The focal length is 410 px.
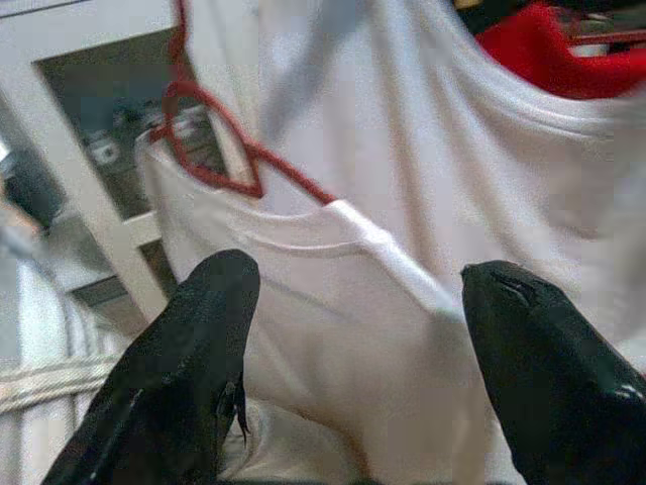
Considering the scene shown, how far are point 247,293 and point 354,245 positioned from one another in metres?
0.089

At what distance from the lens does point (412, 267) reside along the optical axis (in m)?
0.155

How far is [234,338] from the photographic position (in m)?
0.082

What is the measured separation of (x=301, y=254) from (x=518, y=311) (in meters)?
0.144

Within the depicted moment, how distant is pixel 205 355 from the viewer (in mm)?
66

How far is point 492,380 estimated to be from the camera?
8.8cm

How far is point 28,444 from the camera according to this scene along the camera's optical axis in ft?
0.428

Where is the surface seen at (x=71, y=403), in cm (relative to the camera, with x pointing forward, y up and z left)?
(13.8, -5.3, 8.7)

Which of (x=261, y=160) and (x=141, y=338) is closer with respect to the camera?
(x=141, y=338)

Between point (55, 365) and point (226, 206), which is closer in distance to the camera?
point (55, 365)

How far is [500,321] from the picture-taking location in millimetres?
82

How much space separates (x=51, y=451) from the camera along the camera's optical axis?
0.136m

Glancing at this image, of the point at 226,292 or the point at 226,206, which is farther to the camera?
the point at 226,206

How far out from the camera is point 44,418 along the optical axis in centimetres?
13.3

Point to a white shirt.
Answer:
[403, 303]

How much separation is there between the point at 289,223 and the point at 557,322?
151 mm

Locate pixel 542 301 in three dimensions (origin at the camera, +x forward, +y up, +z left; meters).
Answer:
(0.073, -0.010, -0.039)

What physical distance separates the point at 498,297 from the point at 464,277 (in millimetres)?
20
